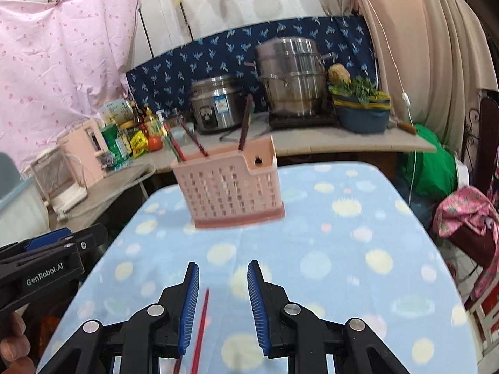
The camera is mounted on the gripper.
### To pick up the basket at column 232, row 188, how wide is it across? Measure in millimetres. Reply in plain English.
The real-world width of the basket at column 232, row 188 is close to 179 mm.

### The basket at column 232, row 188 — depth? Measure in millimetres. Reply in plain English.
Measured from the camera, the basket at column 232, row 188 is 380 mm away.

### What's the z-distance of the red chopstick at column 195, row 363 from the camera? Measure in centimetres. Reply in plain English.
The red chopstick at column 195, row 363 lies at roughly 21.9 cm from the camera.

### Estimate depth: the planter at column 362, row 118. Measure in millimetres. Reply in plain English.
In camera coordinates, the planter at column 362, row 118 has a depth of 568 mm.

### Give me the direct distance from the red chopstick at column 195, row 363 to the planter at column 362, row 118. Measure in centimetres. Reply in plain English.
The planter at column 362, row 118 lies at a distance from the red chopstick at column 195, row 363 of about 79.7 cm.

